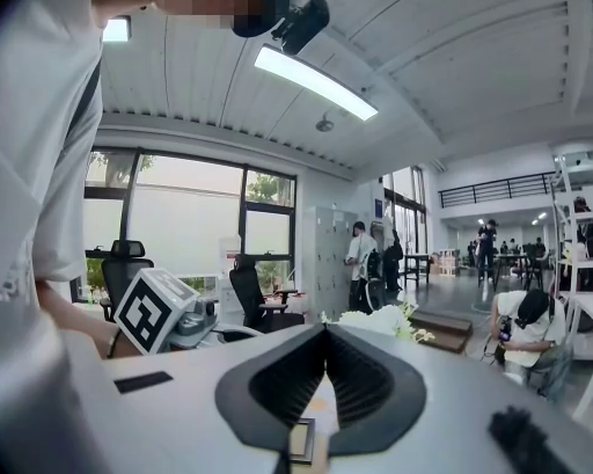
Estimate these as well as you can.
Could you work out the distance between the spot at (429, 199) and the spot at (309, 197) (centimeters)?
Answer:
Best guess: 363.6 cm.
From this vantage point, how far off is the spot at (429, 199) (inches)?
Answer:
About 157.9 in.
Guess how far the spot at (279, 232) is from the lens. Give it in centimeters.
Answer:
Somewhere near 305.6 cm.
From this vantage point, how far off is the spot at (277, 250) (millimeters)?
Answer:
Approximately 3033 mm.
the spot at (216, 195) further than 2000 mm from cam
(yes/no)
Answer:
Yes.
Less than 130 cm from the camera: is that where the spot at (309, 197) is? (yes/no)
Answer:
No.
